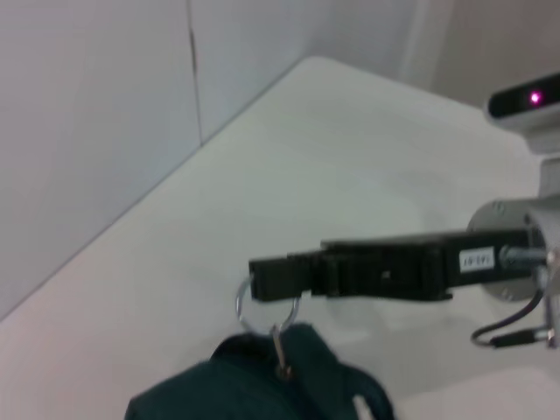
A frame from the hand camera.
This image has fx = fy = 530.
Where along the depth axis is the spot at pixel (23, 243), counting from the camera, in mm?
449 millimeters.

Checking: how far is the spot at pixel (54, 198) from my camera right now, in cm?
45.5 centimeters.

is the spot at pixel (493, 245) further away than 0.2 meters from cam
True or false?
True.

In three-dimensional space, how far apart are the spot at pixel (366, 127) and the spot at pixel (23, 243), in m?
0.409 meters.

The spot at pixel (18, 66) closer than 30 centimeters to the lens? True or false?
False.

